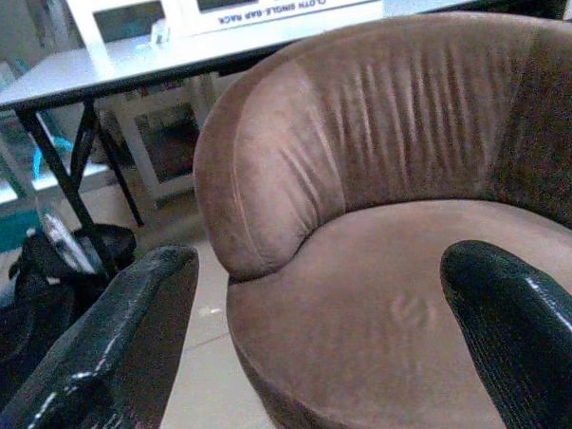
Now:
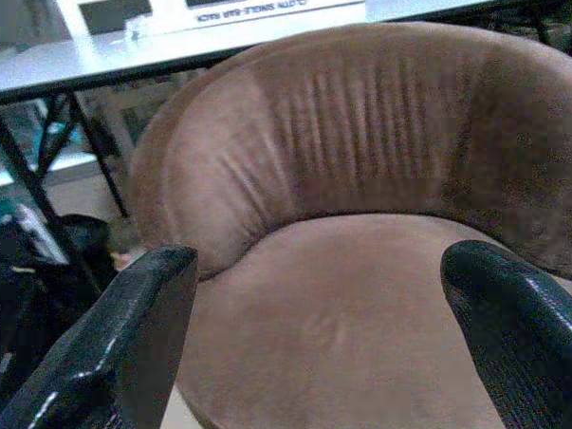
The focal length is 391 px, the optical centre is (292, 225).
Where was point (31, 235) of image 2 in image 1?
[59, 246]
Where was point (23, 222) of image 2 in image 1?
[50, 233]
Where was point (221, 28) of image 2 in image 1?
[243, 30]
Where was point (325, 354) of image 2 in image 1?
[421, 333]
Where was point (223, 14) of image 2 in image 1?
[245, 15]
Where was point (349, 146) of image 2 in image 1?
[399, 135]
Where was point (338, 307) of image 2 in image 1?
[420, 289]
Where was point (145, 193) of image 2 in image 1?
[216, 186]
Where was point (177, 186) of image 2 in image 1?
[247, 178]
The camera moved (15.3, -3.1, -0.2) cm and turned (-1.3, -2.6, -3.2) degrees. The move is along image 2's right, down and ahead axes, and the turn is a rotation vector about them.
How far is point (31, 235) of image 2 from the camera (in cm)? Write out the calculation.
In image 1: (59, 246)
Lens distortion: small
Corrected for the turn = (59, 246) rotated by (1.3, 2.6, 3.2) degrees = (82, 224)
Parallax in x = 82 − 31 = 51 px
Pixels from centre = 82 − 292 = -210 px
Depth = (focal length × move right − pixels from centre × move ahead) / parallax = (391 × 15.3 − (-210) × (-0.2)) / 51 = (5982.3 − 42) / 51 = 5940.3 / 51 = 116.5 cm
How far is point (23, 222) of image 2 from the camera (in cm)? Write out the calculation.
In image 1: (50, 233)
Lens distortion: small
Corrected for the turn = (50, 233) rotated by (1.3, 2.6, 3.2) degrees = (74, 211)
Parallax in x = 74 − 23 = 51 px
Pixels from centre = 74 − 292 = -218 px
Depth = (focal length × move right − pixels from centre × move ahead) / parallax = (391 × 15.3 − (-218) × (-0.2)) / 51 = (5982.3 − 43.6) / 51 = 5938.7 / 51 = 116.4 cm
